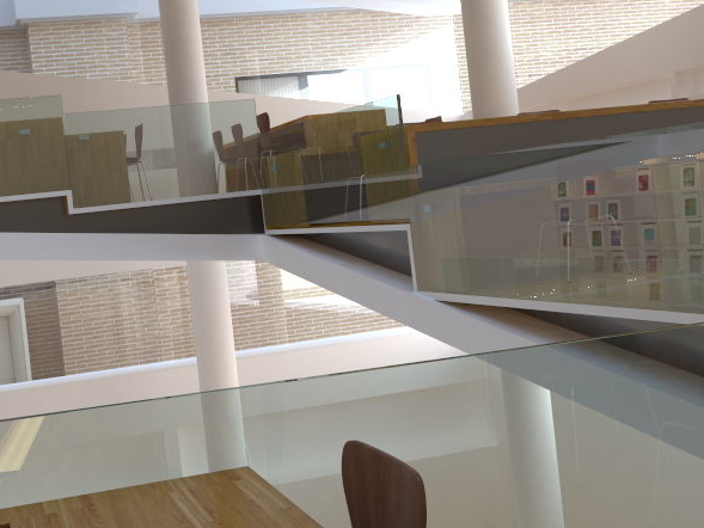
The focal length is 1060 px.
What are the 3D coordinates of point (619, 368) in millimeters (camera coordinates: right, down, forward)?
(639, 249, 2639)

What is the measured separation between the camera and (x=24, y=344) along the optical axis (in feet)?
41.8

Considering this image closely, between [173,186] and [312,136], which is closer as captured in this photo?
[312,136]

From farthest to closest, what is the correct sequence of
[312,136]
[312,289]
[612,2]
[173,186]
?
[312,289], [612,2], [173,186], [312,136]

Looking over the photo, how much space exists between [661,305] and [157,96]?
9407mm

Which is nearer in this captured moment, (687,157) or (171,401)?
(171,401)

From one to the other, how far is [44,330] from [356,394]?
11042 millimetres

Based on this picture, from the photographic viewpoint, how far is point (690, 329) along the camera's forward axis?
2.69 metres

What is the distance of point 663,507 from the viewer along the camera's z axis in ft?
8.80

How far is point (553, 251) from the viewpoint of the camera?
5293mm

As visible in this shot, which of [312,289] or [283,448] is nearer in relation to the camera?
[283,448]

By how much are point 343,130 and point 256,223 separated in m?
2.11

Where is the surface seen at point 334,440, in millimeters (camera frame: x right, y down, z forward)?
(-43, 400, 2447)

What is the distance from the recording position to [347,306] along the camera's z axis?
14.2 metres

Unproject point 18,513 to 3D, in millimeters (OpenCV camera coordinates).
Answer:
(-676, 506, 2130)

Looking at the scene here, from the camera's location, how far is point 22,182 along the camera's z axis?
8187 mm

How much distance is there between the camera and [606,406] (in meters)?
2.63

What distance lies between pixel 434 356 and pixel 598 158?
964 centimetres

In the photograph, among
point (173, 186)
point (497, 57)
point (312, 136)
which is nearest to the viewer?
point (312, 136)

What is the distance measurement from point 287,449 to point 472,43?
8026 millimetres

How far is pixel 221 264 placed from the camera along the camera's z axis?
11468 millimetres

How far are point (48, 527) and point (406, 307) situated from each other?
4760 millimetres

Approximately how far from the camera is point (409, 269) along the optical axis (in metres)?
7.17
